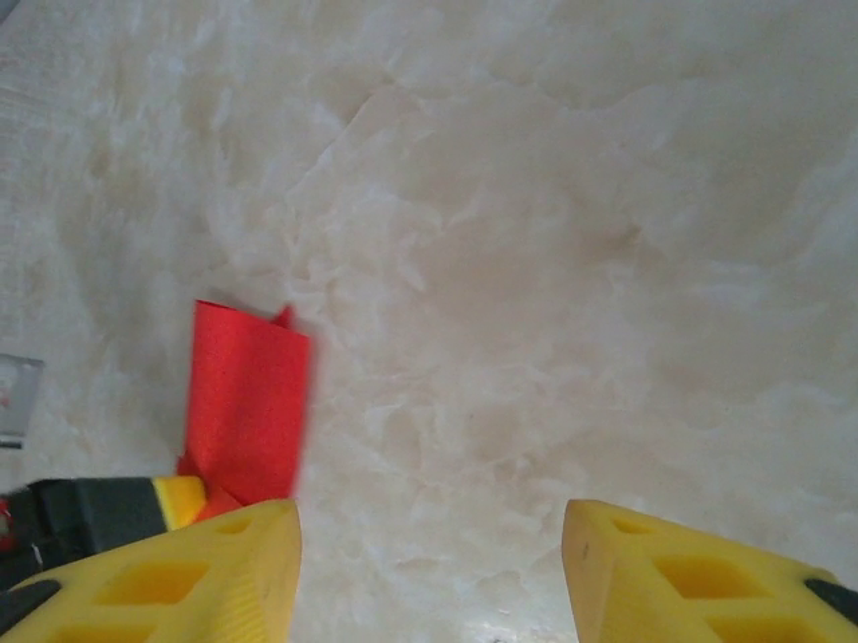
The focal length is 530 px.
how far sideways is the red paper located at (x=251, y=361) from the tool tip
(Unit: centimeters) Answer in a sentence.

Lining my fingers up with the red paper located at (x=251, y=361) takes a sideways move of 9.4 cm to the left.

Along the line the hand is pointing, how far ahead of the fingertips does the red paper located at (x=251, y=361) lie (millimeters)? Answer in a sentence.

The approach depth from the fingertips to the red paper located at (x=251, y=361) is about 174 mm.

